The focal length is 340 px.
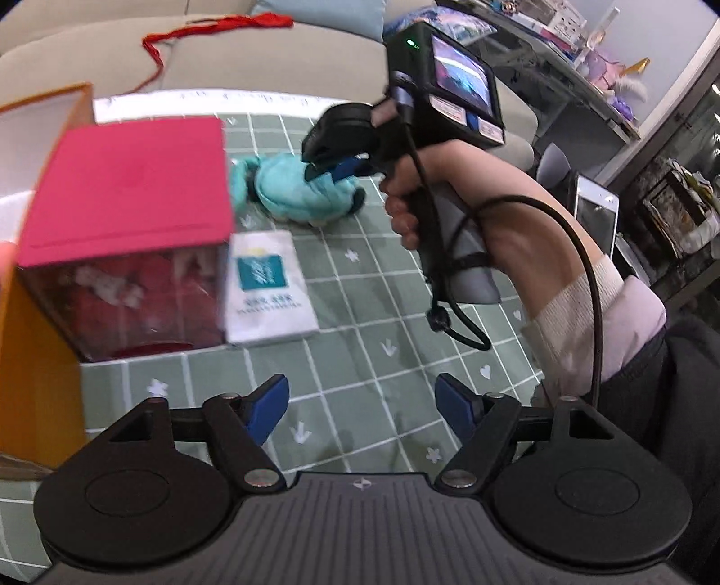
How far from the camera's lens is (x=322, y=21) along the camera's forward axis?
2.421ft

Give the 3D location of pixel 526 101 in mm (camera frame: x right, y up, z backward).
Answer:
(1007, 1201, -1597)

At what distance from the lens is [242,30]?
552 millimetres

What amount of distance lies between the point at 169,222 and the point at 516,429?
0.151 metres

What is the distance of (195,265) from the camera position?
6.05 inches

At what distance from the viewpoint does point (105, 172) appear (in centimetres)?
12.6

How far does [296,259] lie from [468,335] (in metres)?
0.175

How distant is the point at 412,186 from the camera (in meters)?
0.193

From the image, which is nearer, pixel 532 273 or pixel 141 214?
pixel 141 214

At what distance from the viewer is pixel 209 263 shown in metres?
0.156

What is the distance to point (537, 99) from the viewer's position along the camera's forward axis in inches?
61.23

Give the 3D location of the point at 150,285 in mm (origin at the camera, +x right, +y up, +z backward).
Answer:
(-110, 7, -152)

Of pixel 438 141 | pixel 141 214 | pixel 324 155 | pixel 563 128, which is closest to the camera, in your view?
pixel 141 214

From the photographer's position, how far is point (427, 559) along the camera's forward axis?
0.127 ft

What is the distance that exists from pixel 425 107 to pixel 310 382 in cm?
19.6

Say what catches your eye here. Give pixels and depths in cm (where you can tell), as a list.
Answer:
- white packet [267,287]: 24.3 cm
- orange panel [35,361]
- fuzzy pouch [297,189]: 29.1 cm
- pink-lidded box [130,224]: 11.9 cm

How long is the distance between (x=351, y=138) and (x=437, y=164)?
0.232 feet

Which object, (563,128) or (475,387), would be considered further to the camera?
(563,128)
